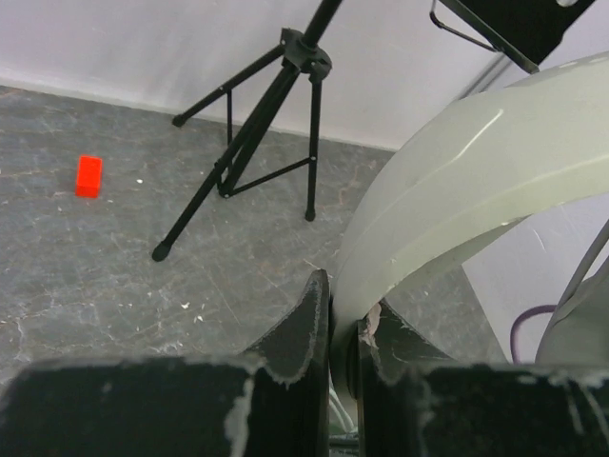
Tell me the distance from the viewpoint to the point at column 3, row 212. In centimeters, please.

It's 52.2 cm away.

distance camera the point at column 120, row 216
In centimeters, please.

About 58.5 cm from the camera.

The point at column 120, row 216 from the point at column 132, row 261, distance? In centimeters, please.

Roughly 7.0 cm in a straight line.

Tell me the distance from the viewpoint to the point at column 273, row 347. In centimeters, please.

8.5 cm, roughly.

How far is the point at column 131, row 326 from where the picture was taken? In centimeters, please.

Close to 51.6 cm.

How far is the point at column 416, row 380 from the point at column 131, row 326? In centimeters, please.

Roughly 53.9 cm.

